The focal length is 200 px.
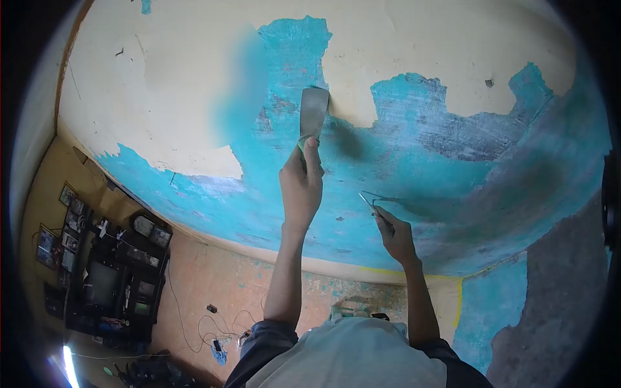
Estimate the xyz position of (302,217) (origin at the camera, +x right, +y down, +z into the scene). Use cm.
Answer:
(-1.8, 2.6, 30.1)

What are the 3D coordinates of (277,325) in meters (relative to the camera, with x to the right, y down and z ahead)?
(-0.072, 0.243, 0.326)

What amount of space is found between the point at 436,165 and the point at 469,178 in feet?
0.32

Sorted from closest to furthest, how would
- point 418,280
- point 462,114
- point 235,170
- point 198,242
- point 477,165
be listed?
point 462,114 < point 477,165 < point 418,280 < point 235,170 < point 198,242

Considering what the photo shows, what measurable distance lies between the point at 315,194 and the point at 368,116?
0.15 meters

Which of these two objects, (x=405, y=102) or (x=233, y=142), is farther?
(x=233, y=142)

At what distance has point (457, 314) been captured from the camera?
1066 mm

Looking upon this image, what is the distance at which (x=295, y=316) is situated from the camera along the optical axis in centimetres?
36.2

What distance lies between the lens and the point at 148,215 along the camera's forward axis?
2175 millimetres

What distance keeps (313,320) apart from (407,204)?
177.4 cm

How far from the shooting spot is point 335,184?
495mm

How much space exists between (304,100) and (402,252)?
1.222ft

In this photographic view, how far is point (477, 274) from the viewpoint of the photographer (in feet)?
3.17

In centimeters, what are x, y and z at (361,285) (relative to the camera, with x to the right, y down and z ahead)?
(49.9, 90.0, 193.7)

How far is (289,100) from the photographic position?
0.974 ft

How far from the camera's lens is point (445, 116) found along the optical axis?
241 millimetres

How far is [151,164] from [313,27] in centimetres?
81.6

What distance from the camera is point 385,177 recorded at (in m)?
0.42

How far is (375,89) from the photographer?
0.24 metres

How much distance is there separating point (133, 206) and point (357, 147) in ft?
9.58

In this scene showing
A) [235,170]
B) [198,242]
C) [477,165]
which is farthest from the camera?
[198,242]

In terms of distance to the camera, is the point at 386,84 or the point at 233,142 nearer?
the point at 386,84
